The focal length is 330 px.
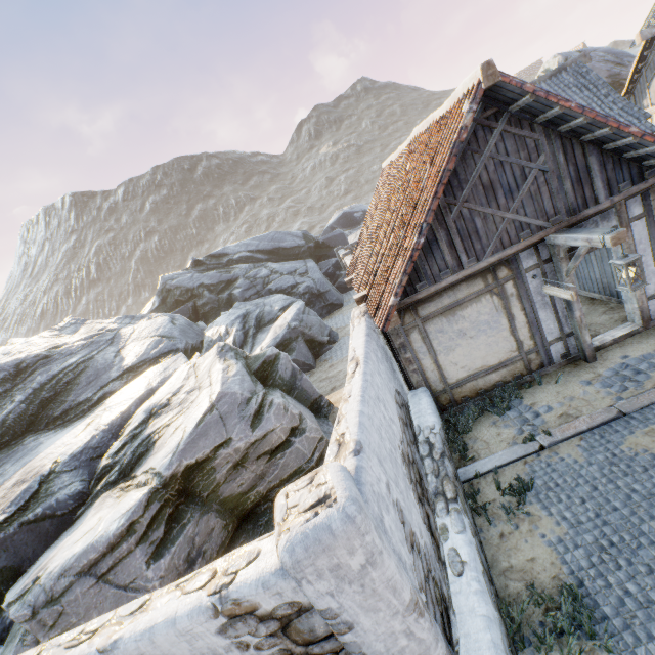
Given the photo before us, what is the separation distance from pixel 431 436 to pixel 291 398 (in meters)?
4.07

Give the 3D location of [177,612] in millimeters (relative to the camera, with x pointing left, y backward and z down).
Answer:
(1198, -2617, 2278)

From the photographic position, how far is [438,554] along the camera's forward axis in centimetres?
434

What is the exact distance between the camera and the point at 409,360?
7.21m

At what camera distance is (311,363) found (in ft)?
46.0

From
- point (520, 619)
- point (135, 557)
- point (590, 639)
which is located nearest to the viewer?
point (590, 639)

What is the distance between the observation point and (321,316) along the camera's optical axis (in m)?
21.0

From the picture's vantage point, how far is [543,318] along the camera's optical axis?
7020 millimetres

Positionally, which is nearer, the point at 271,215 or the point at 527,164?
the point at 527,164

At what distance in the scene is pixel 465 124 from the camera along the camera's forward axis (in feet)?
16.7

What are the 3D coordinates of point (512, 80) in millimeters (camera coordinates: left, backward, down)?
(-2778, -4926, -3717)

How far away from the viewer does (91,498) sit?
7.78m

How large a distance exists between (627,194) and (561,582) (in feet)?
21.3

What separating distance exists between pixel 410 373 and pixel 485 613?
173 inches

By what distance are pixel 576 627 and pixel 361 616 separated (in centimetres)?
295

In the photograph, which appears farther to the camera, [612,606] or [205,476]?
[205,476]

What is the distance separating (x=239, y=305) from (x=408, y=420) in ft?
48.1

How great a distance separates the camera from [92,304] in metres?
79.4

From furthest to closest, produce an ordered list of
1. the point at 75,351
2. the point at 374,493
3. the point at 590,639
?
the point at 75,351 → the point at 590,639 → the point at 374,493

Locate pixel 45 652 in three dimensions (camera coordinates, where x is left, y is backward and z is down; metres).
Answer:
(2.56, -2.97, 2.95)

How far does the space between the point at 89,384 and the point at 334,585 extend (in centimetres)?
1466

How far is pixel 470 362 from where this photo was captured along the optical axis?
7270mm

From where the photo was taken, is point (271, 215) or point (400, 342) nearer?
point (400, 342)
